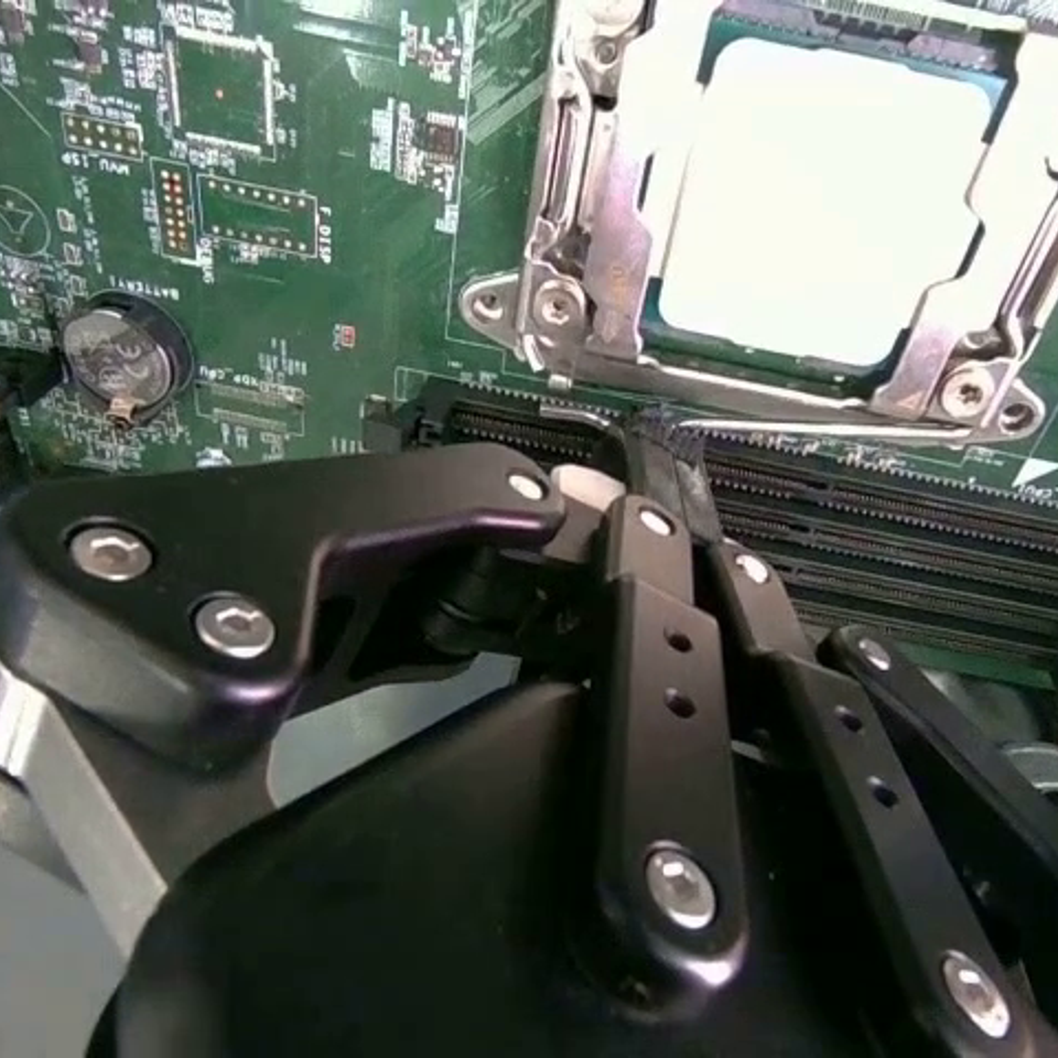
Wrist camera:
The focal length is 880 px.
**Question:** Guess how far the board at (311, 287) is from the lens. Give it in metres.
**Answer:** Looks like 0.153 metres.

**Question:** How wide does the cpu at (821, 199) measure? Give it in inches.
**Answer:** My estimate is 1.7 inches.

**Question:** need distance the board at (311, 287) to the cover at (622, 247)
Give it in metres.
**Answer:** Estimated: 0.056 metres.

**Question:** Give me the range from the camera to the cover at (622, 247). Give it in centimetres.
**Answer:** It's roughly 13.5 centimetres from the lens.

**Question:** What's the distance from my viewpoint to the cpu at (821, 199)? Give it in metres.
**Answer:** Estimated at 0.127 metres.

